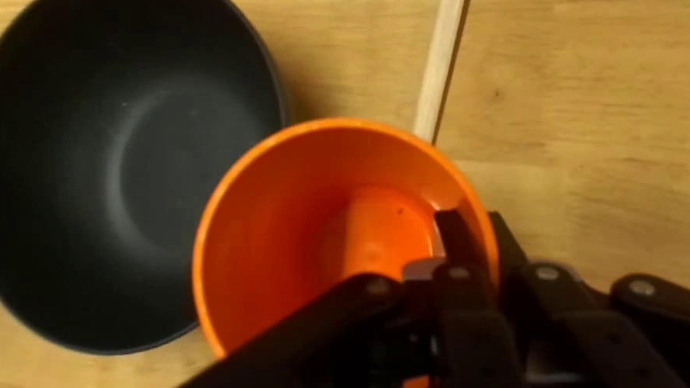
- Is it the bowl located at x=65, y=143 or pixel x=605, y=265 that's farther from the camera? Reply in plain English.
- Seen from the camera, of the bowl located at x=65, y=143 and pixel x=605, y=265 the further one is the bowl located at x=65, y=143.
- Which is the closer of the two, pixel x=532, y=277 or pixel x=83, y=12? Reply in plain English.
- When pixel x=532, y=277 and pixel x=83, y=12 are compared by distance to the camera, the closer is pixel x=532, y=277.
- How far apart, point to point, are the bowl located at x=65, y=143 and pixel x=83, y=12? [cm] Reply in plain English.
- From the bowl located at x=65, y=143 to pixel x=83, y=12 it is 7.2cm.
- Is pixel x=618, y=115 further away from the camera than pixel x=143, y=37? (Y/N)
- N
